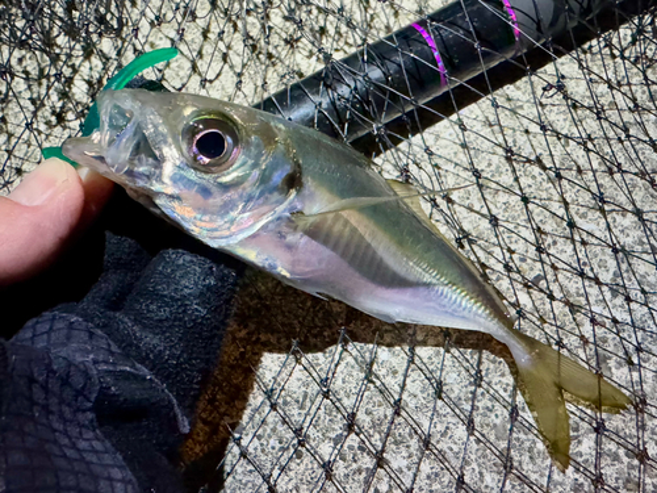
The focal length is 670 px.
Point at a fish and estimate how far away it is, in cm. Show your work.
Pixel: (318, 228)
Edge pixels: (97, 97), (626, 405)
Apparent size = sqrt((626 - 97)^2 + (405 - 97)^2) = 612 px
Actual size ≈ 12.7 cm
Depth = focal length * actual size / apparent size = 670 * 12.7 / 612 = 13.9 cm
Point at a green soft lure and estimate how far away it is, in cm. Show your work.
Pixel: (114, 86)
Edge pixels: (47, 158), (164, 47)
Apparent size = sqrt((164 - 47)^2 + (158 - 47)^2) = 161 px
Actual size ≈ 3.6 cm
Depth = focal length * actual size / apparent size = 670 * 3.6 / 161 = 15.0 cm
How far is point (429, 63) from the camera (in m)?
0.171
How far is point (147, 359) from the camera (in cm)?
14.3
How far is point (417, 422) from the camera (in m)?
0.173
